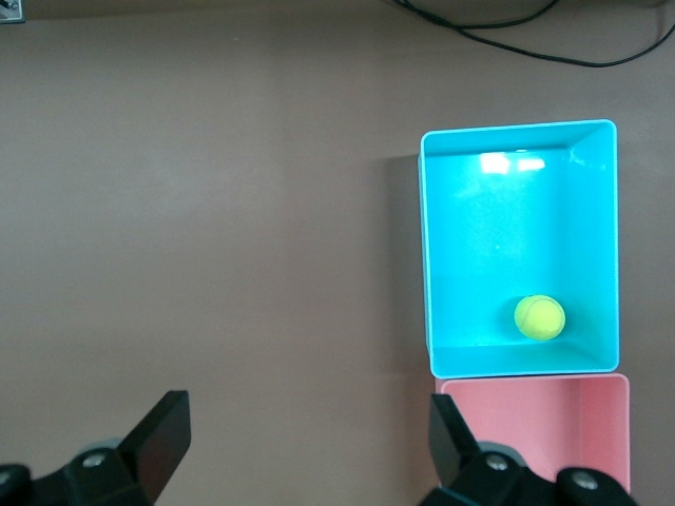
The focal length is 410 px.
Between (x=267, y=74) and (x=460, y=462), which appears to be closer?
(x=460, y=462)

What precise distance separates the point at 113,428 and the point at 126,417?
3.0 centimetres

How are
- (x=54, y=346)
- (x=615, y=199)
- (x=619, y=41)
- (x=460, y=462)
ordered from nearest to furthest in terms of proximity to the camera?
(x=460, y=462) < (x=615, y=199) < (x=619, y=41) < (x=54, y=346)

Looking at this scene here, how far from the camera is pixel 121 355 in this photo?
66.4 centimetres

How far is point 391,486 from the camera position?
653mm

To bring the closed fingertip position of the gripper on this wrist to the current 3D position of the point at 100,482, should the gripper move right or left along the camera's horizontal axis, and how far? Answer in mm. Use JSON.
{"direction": "left", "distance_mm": 47}

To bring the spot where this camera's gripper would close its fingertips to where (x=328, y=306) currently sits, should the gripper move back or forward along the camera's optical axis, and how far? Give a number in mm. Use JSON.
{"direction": "forward", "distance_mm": 475}

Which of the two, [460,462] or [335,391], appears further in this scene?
[335,391]

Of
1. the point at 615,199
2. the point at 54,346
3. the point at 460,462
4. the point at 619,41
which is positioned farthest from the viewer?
the point at 54,346

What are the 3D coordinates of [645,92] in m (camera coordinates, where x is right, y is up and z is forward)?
(0.448, 0.238, 0.592)

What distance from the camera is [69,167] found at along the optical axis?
2.126 feet

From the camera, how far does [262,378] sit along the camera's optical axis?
65.3cm

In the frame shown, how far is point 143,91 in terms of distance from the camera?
24.93 inches

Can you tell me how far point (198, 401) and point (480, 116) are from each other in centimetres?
62.8

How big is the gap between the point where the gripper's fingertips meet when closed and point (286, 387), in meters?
0.516

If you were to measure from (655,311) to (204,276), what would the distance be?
69.5 cm

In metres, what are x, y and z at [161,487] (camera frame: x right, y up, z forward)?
(-0.055, -0.072, 0.125)

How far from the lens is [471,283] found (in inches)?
24.61

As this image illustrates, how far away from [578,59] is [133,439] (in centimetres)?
71.7

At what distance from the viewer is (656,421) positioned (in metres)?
0.621

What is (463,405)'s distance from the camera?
0.634 metres

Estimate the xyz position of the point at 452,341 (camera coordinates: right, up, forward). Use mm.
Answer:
(175, -134, 632)

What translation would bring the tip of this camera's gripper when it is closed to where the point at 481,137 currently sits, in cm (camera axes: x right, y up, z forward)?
(19.9, 21.6, 37.8)

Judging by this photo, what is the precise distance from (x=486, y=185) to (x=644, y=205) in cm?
23.5

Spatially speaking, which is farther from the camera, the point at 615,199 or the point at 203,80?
the point at 203,80

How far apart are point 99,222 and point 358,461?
0.565m

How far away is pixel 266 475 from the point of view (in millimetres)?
663
